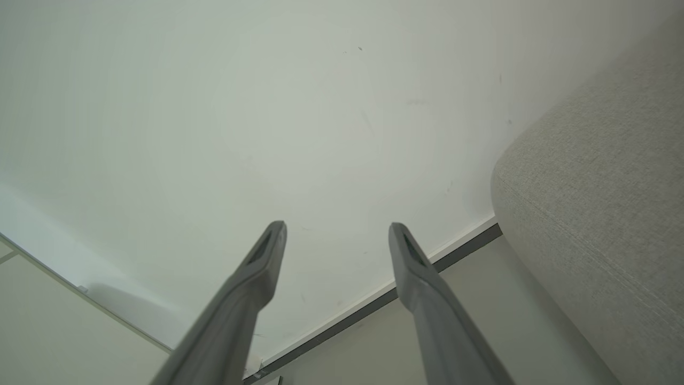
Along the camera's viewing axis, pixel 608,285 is 20.0cm out.
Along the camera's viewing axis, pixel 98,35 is 54.4cm out.
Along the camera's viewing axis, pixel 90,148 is 67.2cm out.
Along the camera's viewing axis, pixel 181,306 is 93.5cm out.
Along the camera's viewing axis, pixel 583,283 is 22.7cm out.
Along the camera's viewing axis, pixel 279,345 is 100.2cm out.
